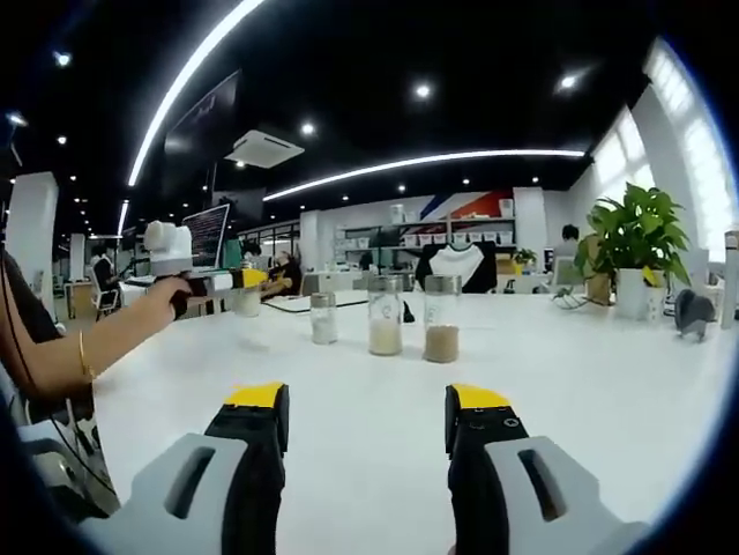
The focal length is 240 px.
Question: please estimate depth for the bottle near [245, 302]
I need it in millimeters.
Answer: Approx. 354 millimeters.

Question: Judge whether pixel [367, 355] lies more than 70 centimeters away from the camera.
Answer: No.

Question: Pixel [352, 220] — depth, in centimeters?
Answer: Approx. 564.0 centimeters.

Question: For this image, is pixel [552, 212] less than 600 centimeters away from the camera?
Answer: Yes.

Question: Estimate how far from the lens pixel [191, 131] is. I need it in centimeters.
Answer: Approx. 64.2 centimeters.

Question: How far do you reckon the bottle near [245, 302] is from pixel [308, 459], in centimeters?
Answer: Approx. 27.9 centimeters.

